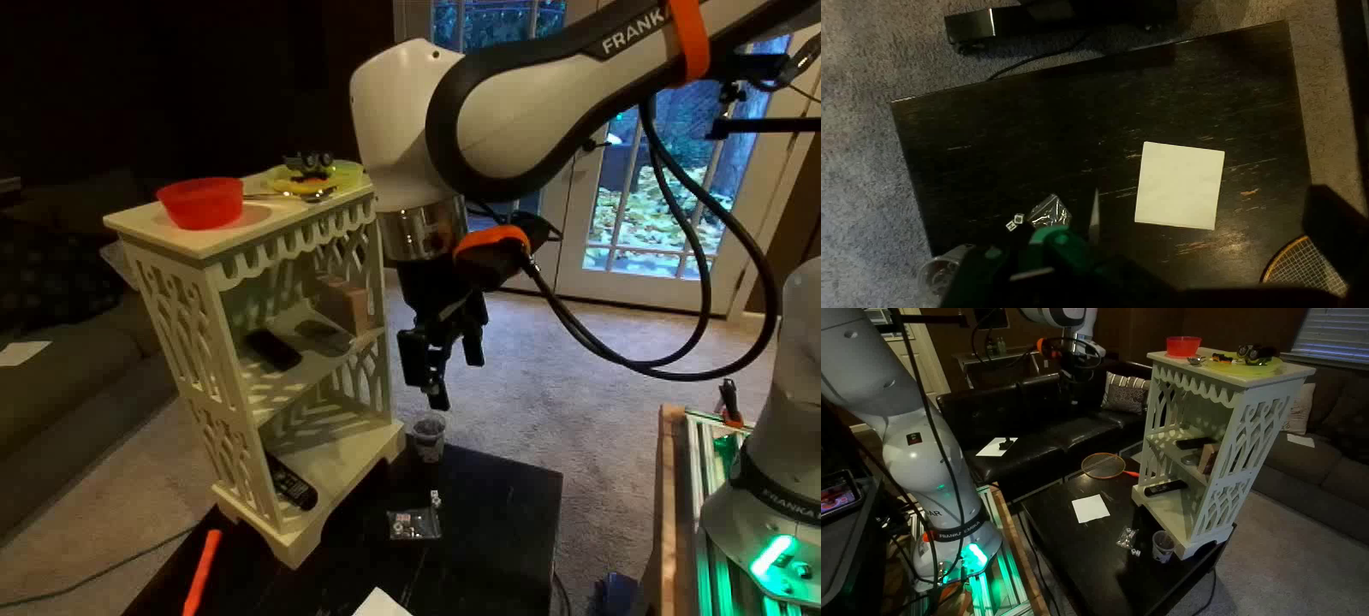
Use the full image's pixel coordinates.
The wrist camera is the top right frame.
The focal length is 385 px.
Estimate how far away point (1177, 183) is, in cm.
79.9
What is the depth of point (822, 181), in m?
1.179
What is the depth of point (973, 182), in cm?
78.4
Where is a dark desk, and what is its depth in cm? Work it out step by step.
Location: (1043, 133)
Edges: (922, 222), (1306, 144)
Size in pixels = √((1306 - 922)² + (222 - 144)²) = 392 px
Physical size ≈ 80.6 cm
Depth = focal length × physical size / size in pixels = 385 × 80.6 / 392 = 79.2 cm
